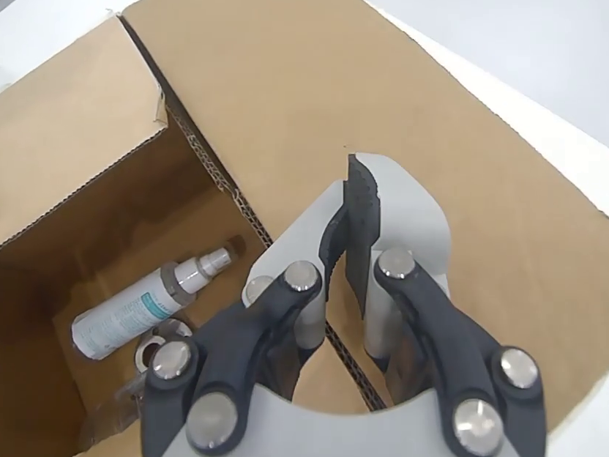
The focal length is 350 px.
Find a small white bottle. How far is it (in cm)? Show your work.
Location: (107, 326)
Edges: (145, 276), (169, 315)
Size in the image = √((169 − 145)² + (315 − 276)²) = 46 px
Actual size ≈ 3.6 cm
Depth = focal length × actual size ÷ size in the image = 350 × 3.6 ÷ 46 = 27.4 cm
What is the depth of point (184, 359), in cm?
6.8
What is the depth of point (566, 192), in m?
0.14
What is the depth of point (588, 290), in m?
0.13
